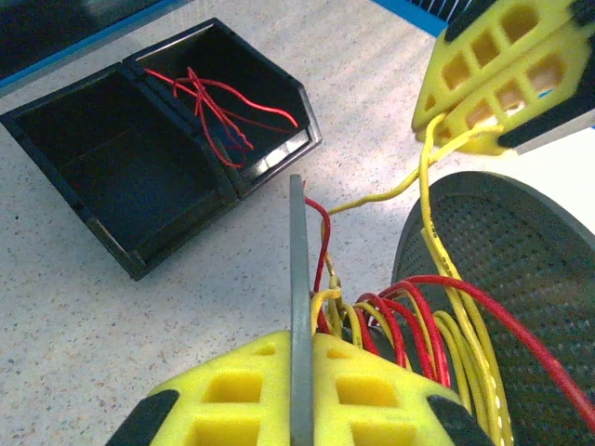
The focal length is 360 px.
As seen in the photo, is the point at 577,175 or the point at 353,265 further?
the point at 577,175

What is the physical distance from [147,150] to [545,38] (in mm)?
382

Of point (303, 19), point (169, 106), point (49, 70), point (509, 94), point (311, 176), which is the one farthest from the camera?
point (303, 19)

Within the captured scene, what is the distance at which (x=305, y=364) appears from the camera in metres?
0.062

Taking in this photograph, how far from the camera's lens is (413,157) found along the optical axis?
449mm

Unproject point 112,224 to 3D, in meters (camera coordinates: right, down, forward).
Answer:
(-0.184, 0.002, 0.357)

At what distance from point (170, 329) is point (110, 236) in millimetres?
98

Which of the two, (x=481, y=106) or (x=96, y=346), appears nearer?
(x=481, y=106)

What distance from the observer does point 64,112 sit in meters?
0.342

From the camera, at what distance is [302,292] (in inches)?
2.83

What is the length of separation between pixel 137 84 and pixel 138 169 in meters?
0.089

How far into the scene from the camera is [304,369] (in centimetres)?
6.1

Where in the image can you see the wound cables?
(417, 332)

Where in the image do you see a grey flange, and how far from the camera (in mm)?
[297,250], 80 mm

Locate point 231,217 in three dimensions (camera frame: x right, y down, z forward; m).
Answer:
(-0.069, -0.005, 0.379)

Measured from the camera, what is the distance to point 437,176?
0.440 m

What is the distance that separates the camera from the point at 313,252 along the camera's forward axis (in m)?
0.374

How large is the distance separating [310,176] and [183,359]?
231 millimetres

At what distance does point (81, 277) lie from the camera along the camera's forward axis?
1.090 feet
